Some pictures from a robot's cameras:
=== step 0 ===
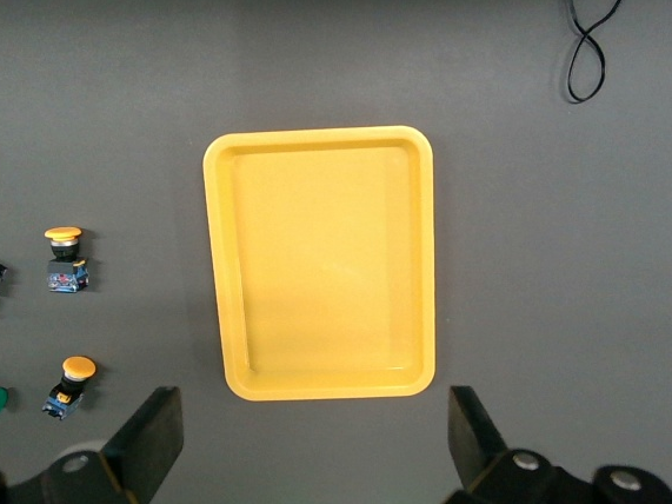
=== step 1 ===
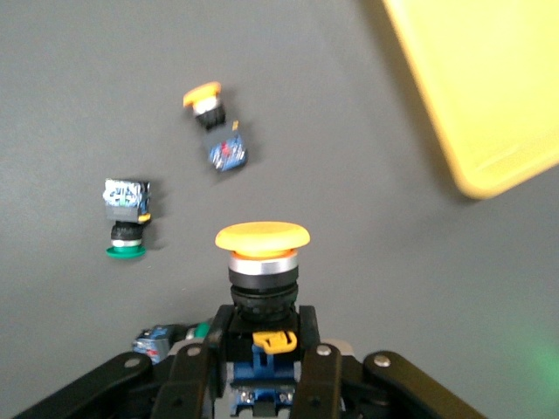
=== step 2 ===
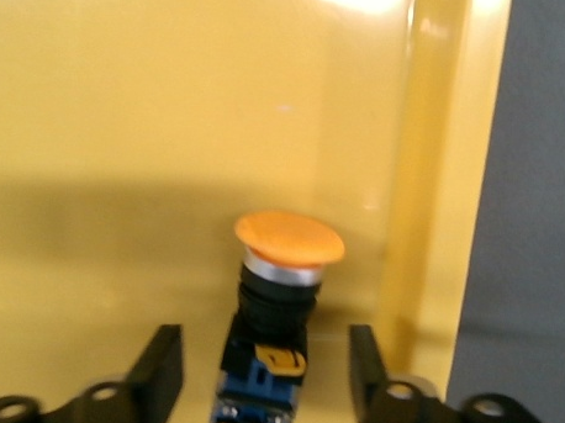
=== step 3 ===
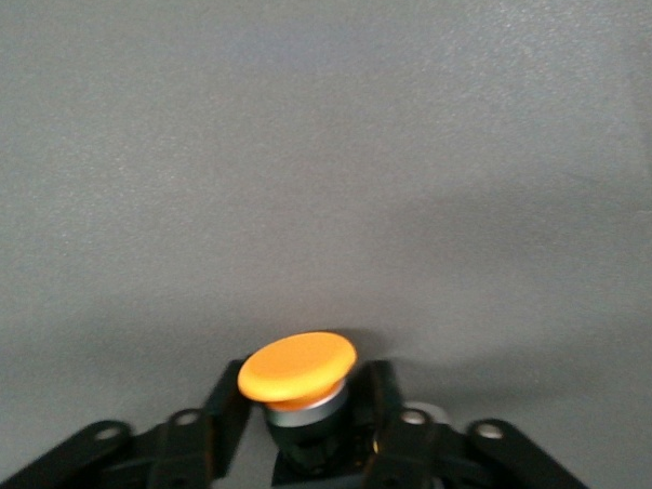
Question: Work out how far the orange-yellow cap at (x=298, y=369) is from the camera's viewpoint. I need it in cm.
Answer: 13.4

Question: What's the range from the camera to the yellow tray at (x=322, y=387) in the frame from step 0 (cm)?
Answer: 59.3

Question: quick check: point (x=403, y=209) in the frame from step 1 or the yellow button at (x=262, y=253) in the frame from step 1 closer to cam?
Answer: yellow button at (x=262, y=253) in the frame from step 1

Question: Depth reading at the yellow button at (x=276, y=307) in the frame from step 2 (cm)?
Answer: 16.3

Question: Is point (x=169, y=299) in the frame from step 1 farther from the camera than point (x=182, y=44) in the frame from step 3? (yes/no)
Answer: Yes

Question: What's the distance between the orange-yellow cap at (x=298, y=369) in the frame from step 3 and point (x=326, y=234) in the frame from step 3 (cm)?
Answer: 5.0

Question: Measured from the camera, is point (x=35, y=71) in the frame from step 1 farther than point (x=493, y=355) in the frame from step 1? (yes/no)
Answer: No

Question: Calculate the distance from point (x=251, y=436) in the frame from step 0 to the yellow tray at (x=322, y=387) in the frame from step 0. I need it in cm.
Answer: 13.6

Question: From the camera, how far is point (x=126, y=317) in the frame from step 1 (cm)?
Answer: 38.8

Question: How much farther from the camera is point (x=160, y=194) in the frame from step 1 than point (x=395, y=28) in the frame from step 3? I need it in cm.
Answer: 21.7

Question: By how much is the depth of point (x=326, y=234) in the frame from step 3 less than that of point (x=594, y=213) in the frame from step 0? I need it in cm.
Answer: 39.8

